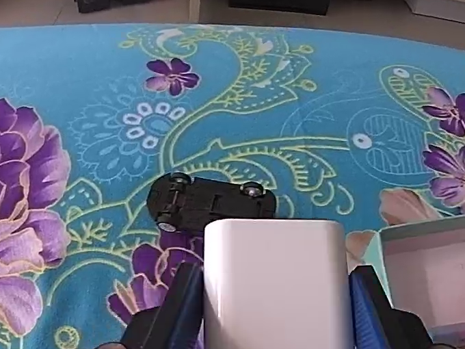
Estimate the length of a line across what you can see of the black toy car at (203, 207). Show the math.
True span: about 7.5 cm
Edge pixels: (146, 201), (275, 216)
Span in the image = sqrt((275 - 146)^2 + (216 - 201)^2) = 130 px
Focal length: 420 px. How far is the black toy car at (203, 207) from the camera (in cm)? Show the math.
Distance from the camera = focal length * true span / span in the image = 420 * 7.5 / 130 = 24.2 cm
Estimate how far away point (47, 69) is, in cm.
31.8
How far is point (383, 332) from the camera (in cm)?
8.3
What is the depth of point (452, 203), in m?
0.28
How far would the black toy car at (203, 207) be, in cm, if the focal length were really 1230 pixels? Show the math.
Distance from the camera = focal length * true span / span in the image = 1230 * 7.5 / 130 = 71.0 cm
